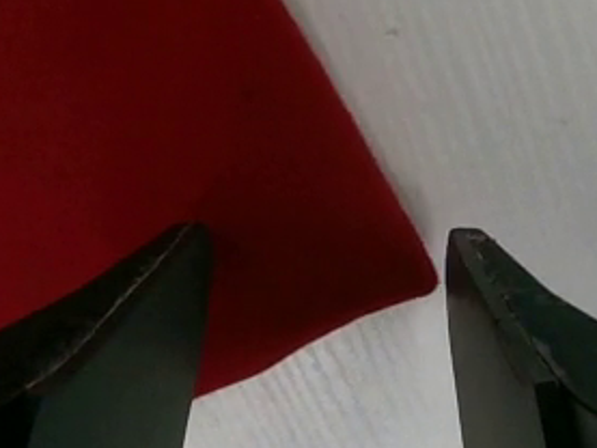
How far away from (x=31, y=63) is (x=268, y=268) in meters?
0.057

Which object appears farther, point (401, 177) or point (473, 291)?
point (401, 177)

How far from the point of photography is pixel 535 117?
0.515 ft

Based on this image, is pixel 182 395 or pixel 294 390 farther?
pixel 294 390

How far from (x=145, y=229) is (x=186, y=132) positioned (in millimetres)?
21

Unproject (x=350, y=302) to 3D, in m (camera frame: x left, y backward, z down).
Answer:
(-0.010, -0.168, 0.015)

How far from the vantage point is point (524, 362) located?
0.283ft

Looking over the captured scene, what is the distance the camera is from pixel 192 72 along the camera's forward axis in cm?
15.1

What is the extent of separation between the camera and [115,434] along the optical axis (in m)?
0.101

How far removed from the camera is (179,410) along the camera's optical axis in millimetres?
136

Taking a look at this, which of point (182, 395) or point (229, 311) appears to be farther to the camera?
point (229, 311)

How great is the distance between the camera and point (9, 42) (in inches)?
5.85

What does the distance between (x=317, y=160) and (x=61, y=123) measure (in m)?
0.047

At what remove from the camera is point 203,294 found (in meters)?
0.154

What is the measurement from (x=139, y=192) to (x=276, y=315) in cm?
3.7

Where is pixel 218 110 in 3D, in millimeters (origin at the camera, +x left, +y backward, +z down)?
(14, -153, -21)

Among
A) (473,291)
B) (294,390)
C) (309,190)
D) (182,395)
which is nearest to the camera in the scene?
(473,291)

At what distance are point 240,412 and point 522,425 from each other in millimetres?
112

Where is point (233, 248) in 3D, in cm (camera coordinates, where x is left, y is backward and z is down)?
(1.2, -16.3, 0.4)

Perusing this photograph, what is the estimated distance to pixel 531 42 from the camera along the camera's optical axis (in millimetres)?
152

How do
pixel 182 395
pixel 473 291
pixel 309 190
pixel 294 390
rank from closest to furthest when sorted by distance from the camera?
pixel 473 291
pixel 182 395
pixel 309 190
pixel 294 390

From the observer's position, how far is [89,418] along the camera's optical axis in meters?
0.092

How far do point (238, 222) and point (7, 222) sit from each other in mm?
43
